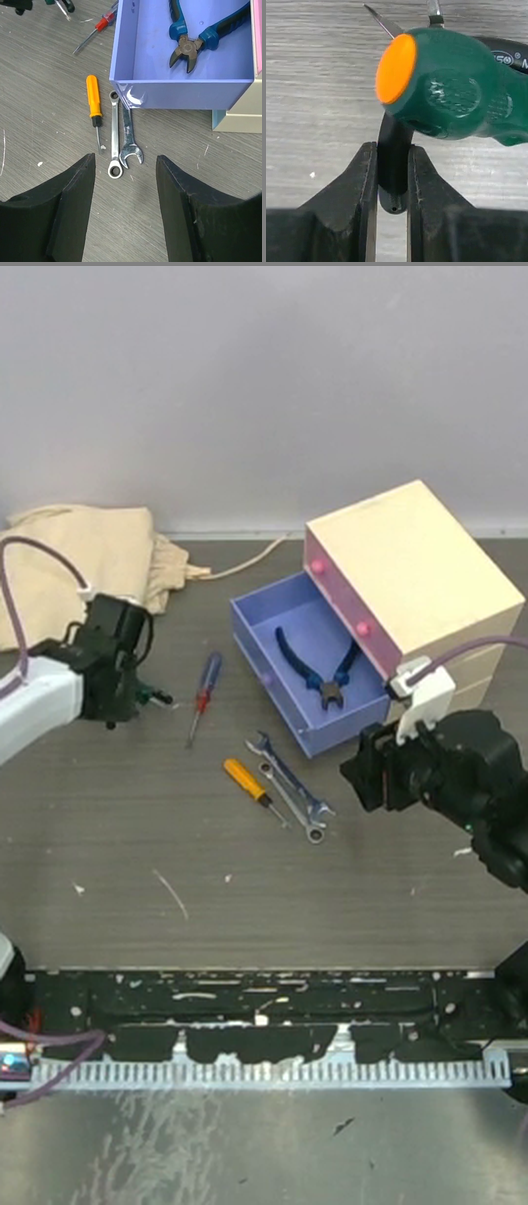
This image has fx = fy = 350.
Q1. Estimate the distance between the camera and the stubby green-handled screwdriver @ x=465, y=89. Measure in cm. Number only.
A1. 9.7

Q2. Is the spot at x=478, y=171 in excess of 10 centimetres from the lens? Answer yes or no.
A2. Yes

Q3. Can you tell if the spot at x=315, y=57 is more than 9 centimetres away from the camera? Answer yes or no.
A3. Yes

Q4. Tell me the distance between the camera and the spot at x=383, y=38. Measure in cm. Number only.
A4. 18.5

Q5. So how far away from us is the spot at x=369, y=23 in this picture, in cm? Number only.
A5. 18.3

